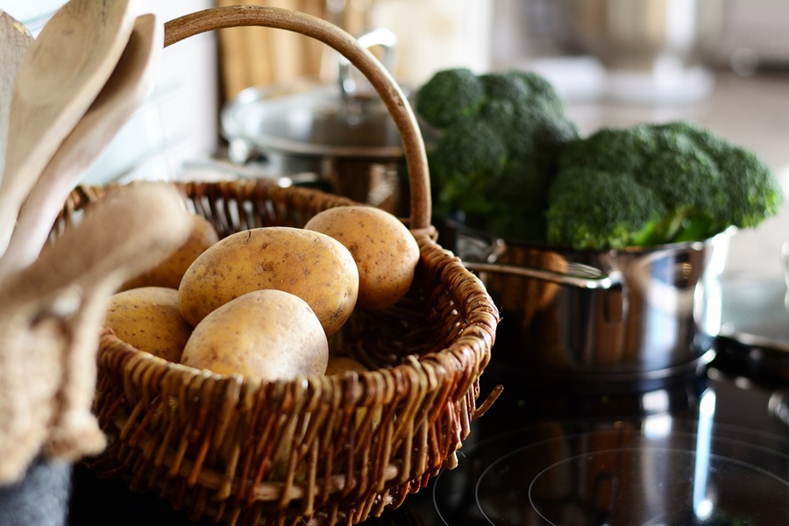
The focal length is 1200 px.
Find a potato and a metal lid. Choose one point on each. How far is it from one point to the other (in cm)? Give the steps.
Potato: pixel (273, 270), depth ≈ 68.2 cm
Metal lid: pixel (317, 115), depth ≈ 109.3 cm
Gap across the image ≈ 13.9 cm
Depth gap = 109.3 − 68.2 = 41.1 cm
Distance = √(gap across the image² + depth gap²) = √(13.9² + 41.1²) = 43.4 cm
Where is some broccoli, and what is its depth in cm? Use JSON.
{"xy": [656, 188], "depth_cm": 85.4}
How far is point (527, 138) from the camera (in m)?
0.927
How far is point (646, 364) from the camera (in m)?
0.848
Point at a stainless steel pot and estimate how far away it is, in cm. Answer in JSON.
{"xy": [601, 306], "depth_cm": 82.1}
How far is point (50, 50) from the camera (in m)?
0.636
